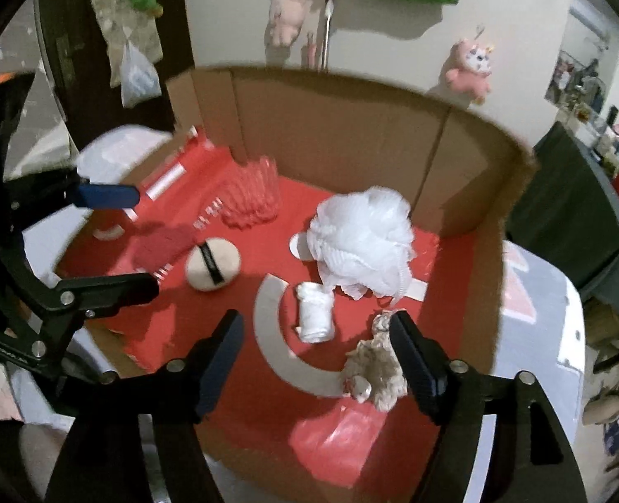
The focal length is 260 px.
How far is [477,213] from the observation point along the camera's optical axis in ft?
0.67

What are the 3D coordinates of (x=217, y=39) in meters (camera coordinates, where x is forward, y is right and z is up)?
(0.927, -0.490, 1.105)

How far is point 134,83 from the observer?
2.380ft

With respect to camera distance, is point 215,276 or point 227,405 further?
point 215,276

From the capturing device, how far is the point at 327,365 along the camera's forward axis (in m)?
0.18

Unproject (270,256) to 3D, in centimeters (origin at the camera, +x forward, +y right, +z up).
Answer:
(23.6, -3.6, -0.4)

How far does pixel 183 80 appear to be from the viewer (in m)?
0.22

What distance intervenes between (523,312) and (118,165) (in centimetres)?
62.6

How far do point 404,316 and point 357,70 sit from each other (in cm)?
110.3

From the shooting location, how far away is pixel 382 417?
156 mm

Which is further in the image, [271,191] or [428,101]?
[271,191]

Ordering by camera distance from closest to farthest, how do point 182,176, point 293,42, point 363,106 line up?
point 363,106, point 182,176, point 293,42

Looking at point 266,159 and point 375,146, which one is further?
point 266,159

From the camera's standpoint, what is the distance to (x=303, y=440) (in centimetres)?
14.7

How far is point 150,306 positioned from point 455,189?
11.90 inches

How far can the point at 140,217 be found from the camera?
248mm

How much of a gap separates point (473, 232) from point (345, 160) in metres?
0.15

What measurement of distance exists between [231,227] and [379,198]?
5.97 inches

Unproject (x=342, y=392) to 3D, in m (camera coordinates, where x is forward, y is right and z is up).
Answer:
(0.169, 0.024, -0.105)

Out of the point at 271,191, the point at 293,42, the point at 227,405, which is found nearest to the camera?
the point at 227,405

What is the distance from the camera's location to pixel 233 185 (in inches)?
8.93

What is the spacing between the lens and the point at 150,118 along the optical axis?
1.02 metres

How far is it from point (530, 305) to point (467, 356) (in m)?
0.15
